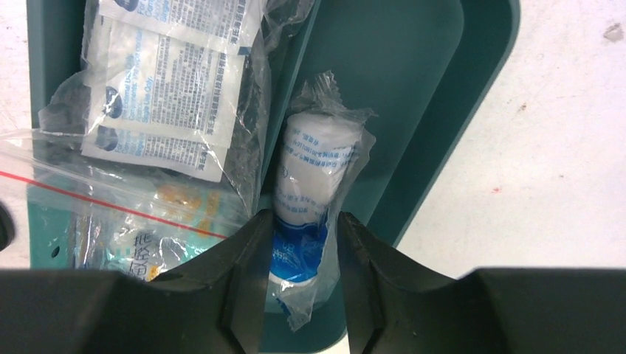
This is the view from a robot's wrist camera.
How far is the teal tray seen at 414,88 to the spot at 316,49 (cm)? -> approximately 5.2 cm
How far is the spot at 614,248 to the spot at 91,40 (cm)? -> approximately 37.3 cm
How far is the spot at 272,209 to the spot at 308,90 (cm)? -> approximately 5.4 cm
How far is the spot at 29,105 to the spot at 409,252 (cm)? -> approximately 21.1 cm
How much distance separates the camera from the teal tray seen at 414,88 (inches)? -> approximately 5.9 in
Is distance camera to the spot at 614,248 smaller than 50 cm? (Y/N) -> Y
